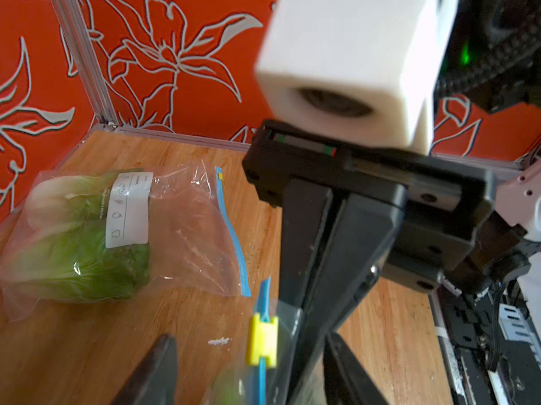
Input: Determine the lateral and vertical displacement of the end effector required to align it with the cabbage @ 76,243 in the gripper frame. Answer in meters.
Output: Go 0.227 m to the left and 0.143 m down.
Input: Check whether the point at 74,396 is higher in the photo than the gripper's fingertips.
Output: No.
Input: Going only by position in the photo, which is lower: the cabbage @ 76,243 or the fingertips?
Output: In the photo, the fingertips appear lower than the cabbage @ 76,243.
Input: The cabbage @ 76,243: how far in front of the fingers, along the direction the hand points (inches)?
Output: The cabbage @ 76,243 is 9.3 in ahead.
